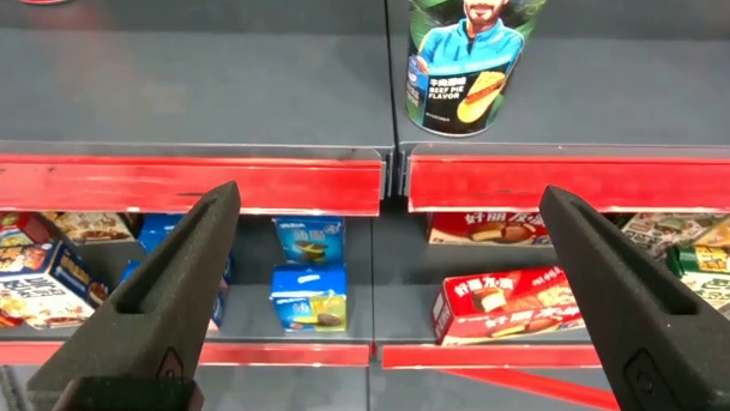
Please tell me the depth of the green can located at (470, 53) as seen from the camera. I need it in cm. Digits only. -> 21.3
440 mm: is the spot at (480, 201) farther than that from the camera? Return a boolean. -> false
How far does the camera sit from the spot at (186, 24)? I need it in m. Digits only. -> 0.343
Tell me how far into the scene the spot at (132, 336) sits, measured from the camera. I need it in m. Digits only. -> 0.070
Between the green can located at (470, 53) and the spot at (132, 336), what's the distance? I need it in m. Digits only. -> 0.204
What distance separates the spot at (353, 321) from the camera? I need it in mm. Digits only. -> 612
